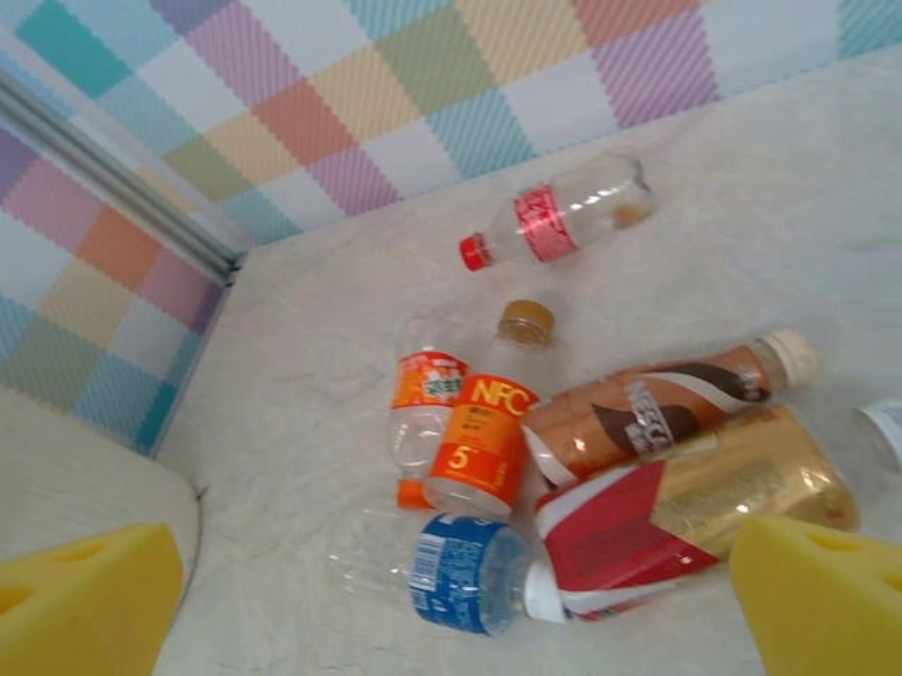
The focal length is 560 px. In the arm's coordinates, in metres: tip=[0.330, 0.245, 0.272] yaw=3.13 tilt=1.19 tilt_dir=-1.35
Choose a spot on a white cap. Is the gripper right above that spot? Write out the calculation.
White cap: at (887, 421)
Where the gripper would land: below the picture
Offset right in the picture ≈ 0.108 m
Offset up in the picture ≈ 0.095 m
Picture right, in the arm's axes = (cos(yaw), sin(yaw)) = (cos(3.13), sin(3.13)) = (-1.000, 0.012)
Picture up, in the arm's axes = (-sin(yaw), cos(yaw)) = (-0.012, -1.000)
Move = offset right × picture right + offset up × picture up = 0.108 × (-1.000, 0.012) + 0.095 × (-0.012, -1.000) = (-0.109, -0.094) m
Goal = tip + move = (0.330, 0.245) + (-0.109, -0.094) = (0.221, 0.151) m
Length of the move = √((-0.109)² + (-0.094)²) = 0.144 m
Lined up (within 0.02 m)? 0.144 ≥ 0.02, so no
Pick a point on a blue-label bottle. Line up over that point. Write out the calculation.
Blue-label bottle: at (457, 572)
Where the gripper would land: below the picture
Offset right in the picture ≈ -0.109 m
Offset up in the picture ≈ 0.058 m
Picture right, in the arm's axes = (cos(yaw), sin(yaw)) = (cos(3.13), sin(3.13)) = (-1.000, 0.012)
Picture up, in the arm's axes = (-sin(yaw), cos(yaw)) = (-0.012, -1.000)
Move = offset right × picture right + offset up × picture up = -0.109 × (-1.000, 0.012) + 0.058 × (-0.012, -1.000) = (0.108, -0.059) m
Goal = tip + move = (0.330, 0.245) + (0.108, -0.059) = (0.438, 0.186) m
Length of the move = √(0.108² + (-0.059)²) = 0.123 m
Lined up before moving (within 0.02 m)? 0.123 ≥ 0.02, so no
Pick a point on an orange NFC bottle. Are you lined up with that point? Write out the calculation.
Orange NFC bottle: at (485, 435)
Where the gripper would land: below the picture
Offset right in the picture ≈ -0.090 m
Offset up in the picture ≈ 0.138 m
Picture right, in the arm's axes = (cos(yaw), sin(yaw)) = (cos(3.13), sin(3.13)) = (-1.000, 0.012)
Picture up, in the arm's axes = (-sin(yaw), cos(yaw)) = (-0.012, -1.000)
Move = offset right × picture right + offset up × picture up = -0.090 × (-1.000, 0.012) + 0.138 × (-0.012, -1.000) = (0.088, -0.139) m
Goal = tip + move = (0.330, 0.245) + (0.088, -0.139) = (0.418, 0.106) m
Length of the move = √(0.088² + (-0.139)²) = 0.165 m
Lined up (within 0.02 m)? 0.165 ≥ 0.02, so no
